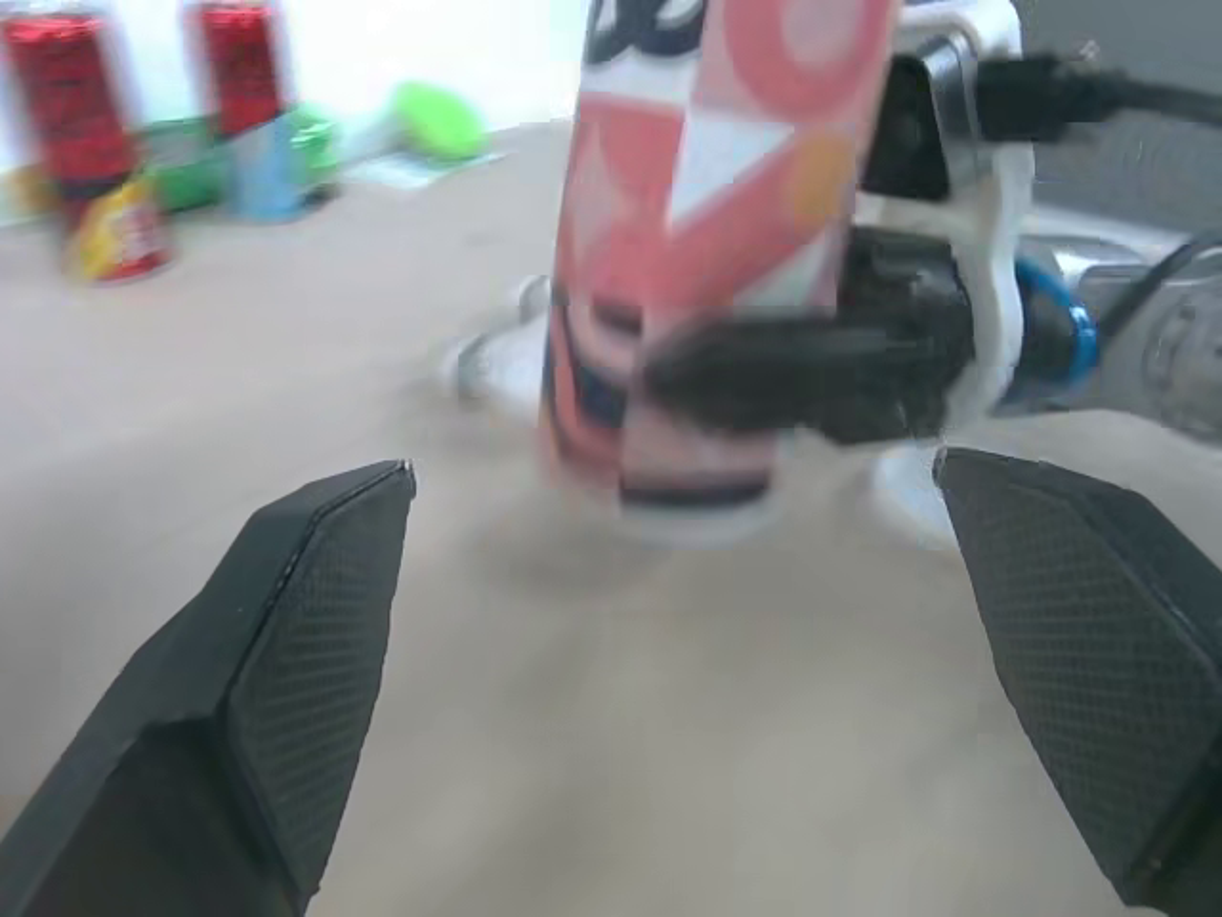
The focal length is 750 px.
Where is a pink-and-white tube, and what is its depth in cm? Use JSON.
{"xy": [728, 113], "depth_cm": 15.1}
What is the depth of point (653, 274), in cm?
16.3
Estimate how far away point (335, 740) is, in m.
0.073
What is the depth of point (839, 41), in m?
0.146
